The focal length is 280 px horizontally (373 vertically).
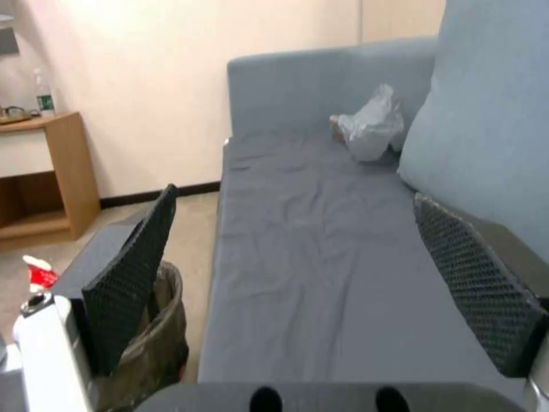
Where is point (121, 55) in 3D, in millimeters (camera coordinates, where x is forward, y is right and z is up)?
(1420, -797, 583)

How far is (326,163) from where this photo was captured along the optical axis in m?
0.935

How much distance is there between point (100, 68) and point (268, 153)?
1.025 metres

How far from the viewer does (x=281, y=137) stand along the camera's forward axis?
4.191 ft

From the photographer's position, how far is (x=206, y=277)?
104.8 cm

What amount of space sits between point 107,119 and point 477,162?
5.405ft

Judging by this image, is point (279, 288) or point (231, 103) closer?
point (279, 288)

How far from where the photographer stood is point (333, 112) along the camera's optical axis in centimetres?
146.1

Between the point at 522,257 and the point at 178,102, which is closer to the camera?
the point at 522,257

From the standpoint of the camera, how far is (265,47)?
1516 mm

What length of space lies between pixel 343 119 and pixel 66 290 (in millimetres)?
1049

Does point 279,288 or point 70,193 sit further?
point 70,193

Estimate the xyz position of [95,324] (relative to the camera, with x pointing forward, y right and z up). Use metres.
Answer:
(0.073, -0.048, -0.023)

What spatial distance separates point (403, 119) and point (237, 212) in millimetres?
570

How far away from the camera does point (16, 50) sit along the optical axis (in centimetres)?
134.3

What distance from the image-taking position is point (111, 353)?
0.080m

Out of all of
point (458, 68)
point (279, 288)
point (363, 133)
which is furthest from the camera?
point (363, 133)

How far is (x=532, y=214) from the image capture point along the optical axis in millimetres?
439

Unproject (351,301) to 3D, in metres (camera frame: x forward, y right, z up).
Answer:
(0.420, 0.113, -0.106)

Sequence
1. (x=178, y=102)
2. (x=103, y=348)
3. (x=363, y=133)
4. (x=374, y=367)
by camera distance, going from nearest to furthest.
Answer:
1. (x=103, y=348)
2. (x=374, y=367)
3. (x=363, y=133)
4. (x=178, y=102)

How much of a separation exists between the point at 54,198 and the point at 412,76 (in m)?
1.773

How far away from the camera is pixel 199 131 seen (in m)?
1.597

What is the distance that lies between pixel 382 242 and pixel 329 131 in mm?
818
